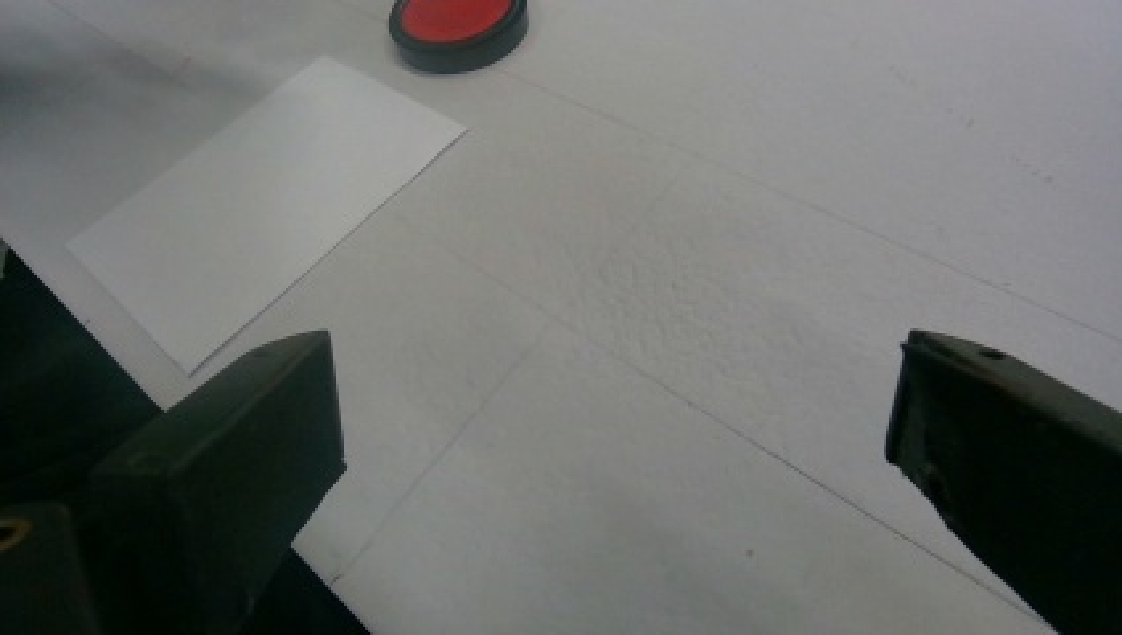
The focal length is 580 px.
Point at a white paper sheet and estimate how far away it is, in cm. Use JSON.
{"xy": [215, 236], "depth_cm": 23.9}
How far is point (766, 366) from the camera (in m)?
0.185
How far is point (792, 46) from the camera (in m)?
0.258
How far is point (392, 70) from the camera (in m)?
0.281
